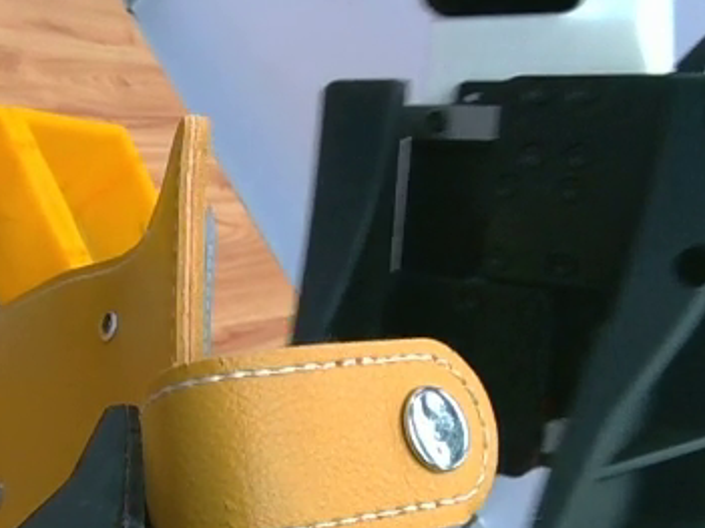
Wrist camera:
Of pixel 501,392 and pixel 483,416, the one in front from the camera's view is pixel 483,416.
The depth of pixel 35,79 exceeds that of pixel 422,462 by 26.2 in.
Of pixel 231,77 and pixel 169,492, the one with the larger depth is pixel 231,77.
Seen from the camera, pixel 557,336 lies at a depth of 8.7 in.
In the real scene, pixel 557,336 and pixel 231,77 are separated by 33.6 in, point to point.
